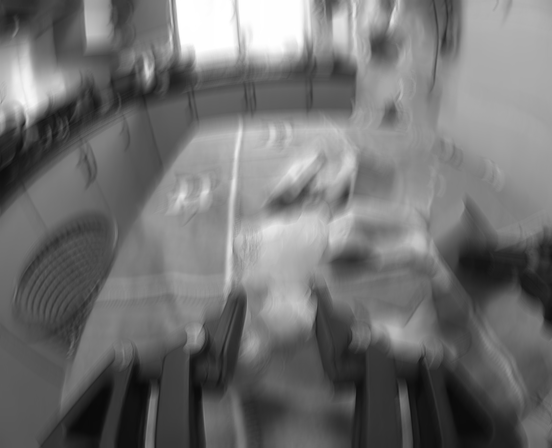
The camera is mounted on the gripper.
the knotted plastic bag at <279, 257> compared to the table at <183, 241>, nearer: knotted plastic bag
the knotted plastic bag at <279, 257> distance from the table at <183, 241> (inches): 7.0
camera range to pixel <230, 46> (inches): 65.3
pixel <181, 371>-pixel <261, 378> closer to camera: pixel <181, 371>
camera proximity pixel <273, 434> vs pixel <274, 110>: pixel <273, 434>
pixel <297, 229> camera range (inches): 4.5
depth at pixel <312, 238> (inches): 4.5
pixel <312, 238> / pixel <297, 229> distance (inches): 0.3
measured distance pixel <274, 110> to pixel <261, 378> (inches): 63.5
